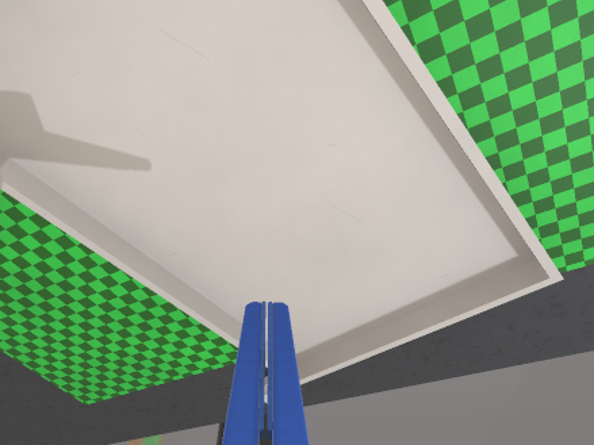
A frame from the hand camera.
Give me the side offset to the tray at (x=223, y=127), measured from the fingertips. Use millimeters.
It comes to 19mm to the left.
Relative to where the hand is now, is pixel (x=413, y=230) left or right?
Right, judging by the image.
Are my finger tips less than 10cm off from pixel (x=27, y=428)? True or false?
False
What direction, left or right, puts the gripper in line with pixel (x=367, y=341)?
Pretty sure it's right.
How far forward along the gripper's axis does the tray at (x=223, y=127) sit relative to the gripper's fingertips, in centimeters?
Around 6.6cm forward.
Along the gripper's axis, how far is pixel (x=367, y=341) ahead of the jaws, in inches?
2.1in along the approach axis.
